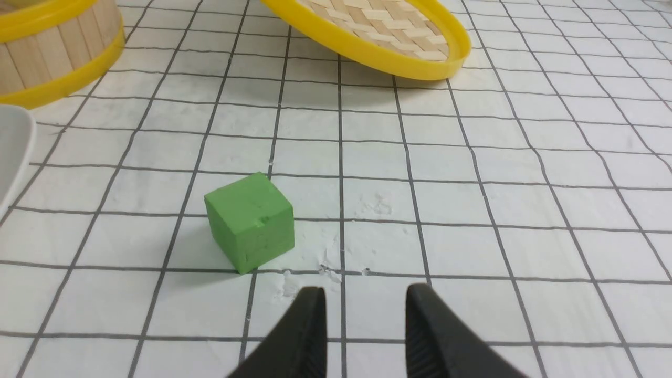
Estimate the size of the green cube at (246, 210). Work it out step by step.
Physical size ≈ 4.7 cm
Edges: (233, 182), (271, 259)
Size in pixels = √((271 − 233)² + (259 − 182)²) = 86 px
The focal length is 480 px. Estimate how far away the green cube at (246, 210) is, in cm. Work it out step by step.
Depth = focal length × physical size ÷ size in pixels = 480 × 4.7 ÷ 86 = 26.2 cm
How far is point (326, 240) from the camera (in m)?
0.279
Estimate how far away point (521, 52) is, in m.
0.458
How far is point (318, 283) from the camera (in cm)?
25.8
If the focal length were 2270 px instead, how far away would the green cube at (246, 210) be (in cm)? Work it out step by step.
Depth = focal length × physical size ÷ size in pixels = 2270 × 4.7 ÷ 86 = 124.1 cm
